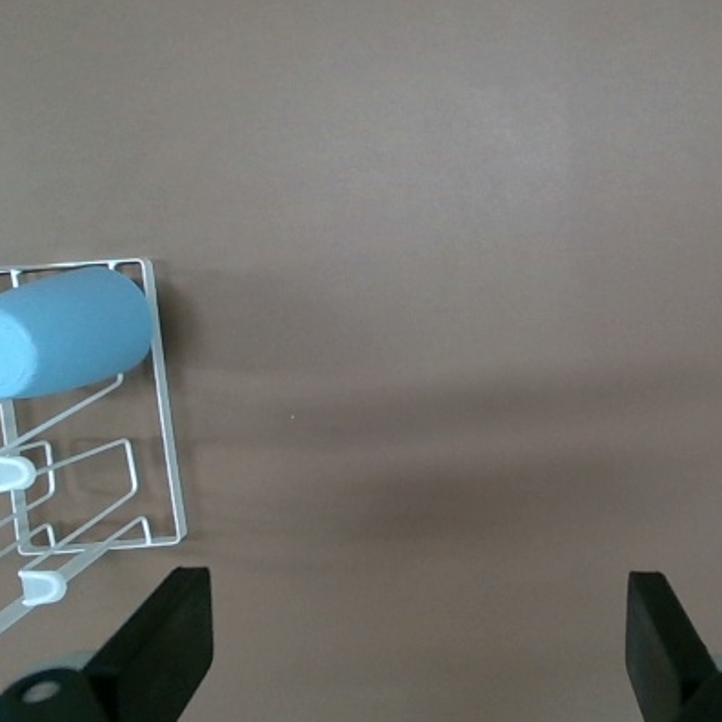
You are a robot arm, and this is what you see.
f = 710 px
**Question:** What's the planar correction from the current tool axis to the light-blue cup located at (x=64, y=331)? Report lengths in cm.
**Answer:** Left: 23.4cm / up: 3.0cm.

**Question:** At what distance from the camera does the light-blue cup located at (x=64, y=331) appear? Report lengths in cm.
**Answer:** Roughly 42.4cm.

